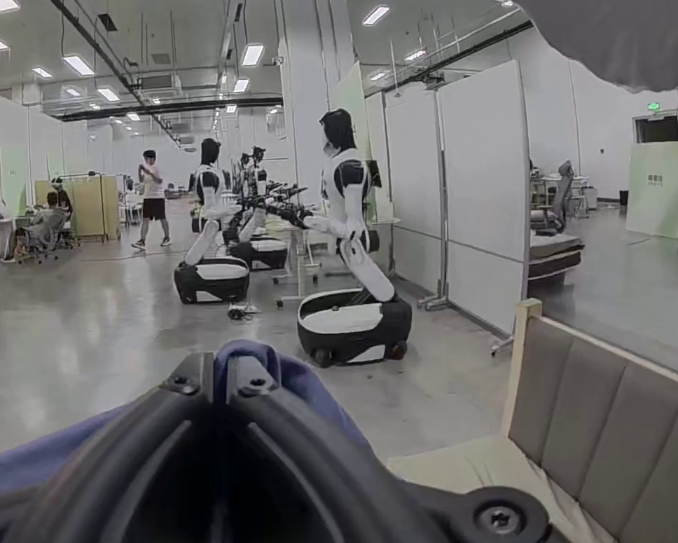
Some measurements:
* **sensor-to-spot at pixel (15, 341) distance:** 2.50 m
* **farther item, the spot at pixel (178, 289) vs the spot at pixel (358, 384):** The spot at pixel (178, 289)
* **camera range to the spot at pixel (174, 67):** 7.03 m
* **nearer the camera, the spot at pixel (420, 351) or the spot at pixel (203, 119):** The spot at pixel (420, 351)
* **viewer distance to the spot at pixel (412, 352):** 2.70 m
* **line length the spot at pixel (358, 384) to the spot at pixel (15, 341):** 2.70 m
